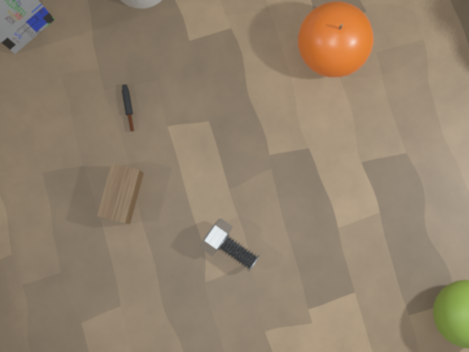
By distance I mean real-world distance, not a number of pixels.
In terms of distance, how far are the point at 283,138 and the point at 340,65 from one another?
96 mm

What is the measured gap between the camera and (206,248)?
0.628 m

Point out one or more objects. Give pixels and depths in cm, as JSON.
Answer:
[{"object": "block", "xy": [120, 193], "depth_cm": 62.9}]

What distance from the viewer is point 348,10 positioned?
606mm

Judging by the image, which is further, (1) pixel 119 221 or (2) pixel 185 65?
(2) pixel 185 65

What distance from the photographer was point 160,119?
66.3 centimetres

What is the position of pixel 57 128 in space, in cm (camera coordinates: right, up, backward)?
(-18.4, 4.9, -66.5)

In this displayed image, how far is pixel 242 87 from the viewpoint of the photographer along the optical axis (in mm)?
665

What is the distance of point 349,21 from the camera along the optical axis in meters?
0.601

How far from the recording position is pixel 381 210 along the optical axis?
2.126ft

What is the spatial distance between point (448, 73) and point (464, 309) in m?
0.241

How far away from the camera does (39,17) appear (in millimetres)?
651

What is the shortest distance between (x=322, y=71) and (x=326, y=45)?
3.0cm

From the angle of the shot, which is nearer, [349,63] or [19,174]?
[349,63]

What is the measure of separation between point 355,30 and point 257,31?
0.115 metres

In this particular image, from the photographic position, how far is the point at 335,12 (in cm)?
60.4

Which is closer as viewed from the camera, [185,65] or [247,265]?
[247,265]

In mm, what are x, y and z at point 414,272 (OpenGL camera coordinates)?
(180, -96, -641)
